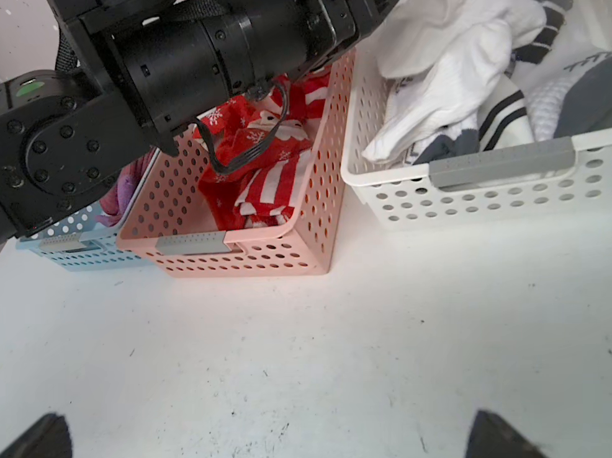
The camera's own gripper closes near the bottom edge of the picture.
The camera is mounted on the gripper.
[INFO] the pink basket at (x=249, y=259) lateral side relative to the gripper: left
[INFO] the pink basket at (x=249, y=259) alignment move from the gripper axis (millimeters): left: 17 and down: 130
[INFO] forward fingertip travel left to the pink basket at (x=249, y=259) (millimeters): 253
